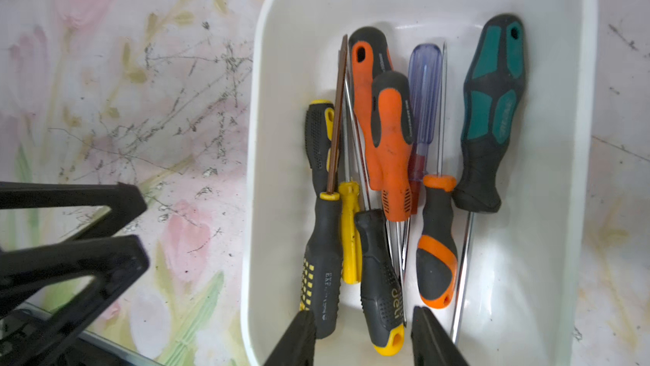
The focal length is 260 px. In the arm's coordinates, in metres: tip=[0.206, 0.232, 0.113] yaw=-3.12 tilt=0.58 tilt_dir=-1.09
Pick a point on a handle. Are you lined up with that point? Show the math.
Handle: pixel (381, 287)
Spot straight below the gripper: (399, 257)
Error right in the image ≈ -0.008 m
Error up in the image ≈ -0.012 m
Image right, in the arm's axes = (cos(yaw), sin(yaw)) = (cos(-3.12), sin(-3.12)) = (-1.000, -0.022)
Image up, in the arm's axes = (-sin(yaw), cos(yaw)) = (0.022, -1.000)
Move = error right × image right + error up × image up = -0.008 × (-1.000, -0.022) + (-0.012) × (0.022, -1.000) = (0.008, 0.012) m
New position = tip + move = (0.206, 0.232) + (0.008, 0.012) = (0.214, 0.244) m
Length of the move = √(0.008² + 0.012²) = 0.014 m
Lined up (within 0.02 m)? 0.014 < 0.02, so yes
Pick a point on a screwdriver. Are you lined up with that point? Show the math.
Screwdriver: pixel (496, 75)
Spot straight below the gripper: (399, 257)
Error right in the image ≈ 0.059 m
Error up in the image ≈ 0.106 m
Image right, in the arm's axes = (cos(yaw), sin(yaw)) = (cos(-3.12), sin(-3.12)) = (-1.000, -0.022)
Image up, in the arm's axes = (-sin(yaw), cos(yaw)) = (0.022, -1.000)
Move = error right × image right + error up × image up = 0.059 × (-1.000, -0.022) + 0.106 × (0.022, -1.000) = (-0.057, -0.107) m
New position = tip + move = (0.206, 0.232) + (-0.057, -0.107) = (0.149, 0.125) m
Length of the move = √((-0.057)² + (-0.107)²) = 0.121 m
Lined up (within 0.02 m)? 0.121 ≥ 0.02, so no
